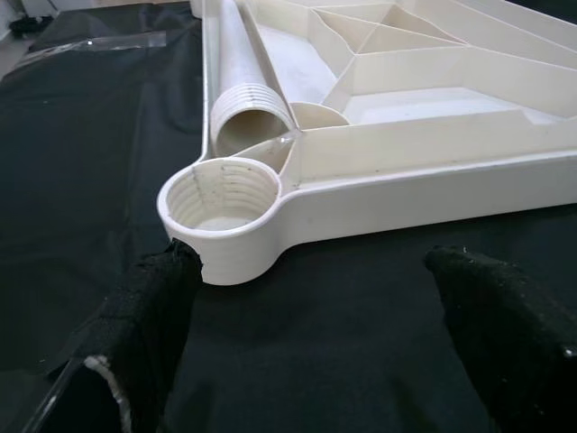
the spot at pixel [340, 155] depth - 8.1 inches
farther object (the spot at pixel [209, 131] | the spot at pixel [311, 213]) - the spot at pixel [209, 131]
loose leg (x, y) - [248, 86]
sensor-to-empty corner socket distance - 7.6 inches
